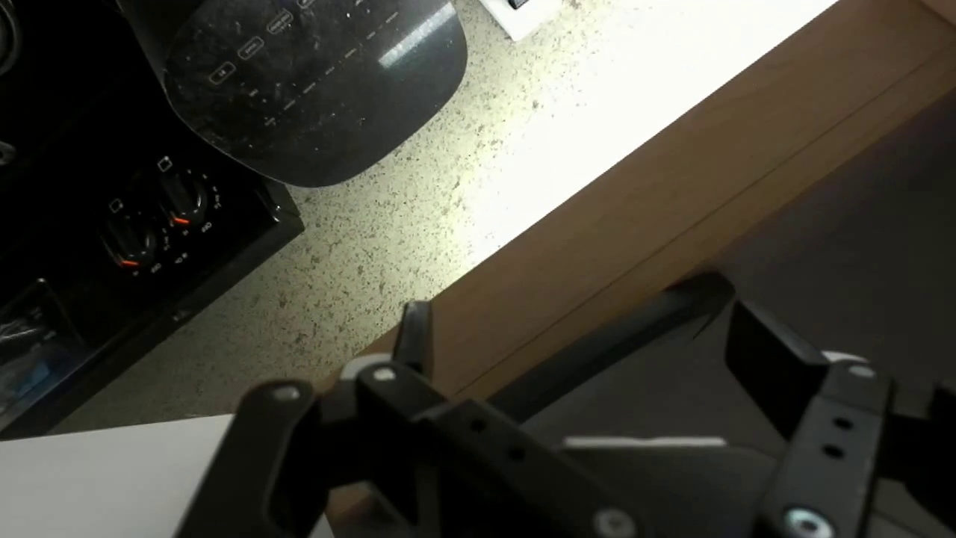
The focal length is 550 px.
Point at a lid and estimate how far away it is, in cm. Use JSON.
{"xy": [612, 344], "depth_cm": 25.5}
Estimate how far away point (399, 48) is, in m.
0.531
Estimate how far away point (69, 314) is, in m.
0.594
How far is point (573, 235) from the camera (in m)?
0.286
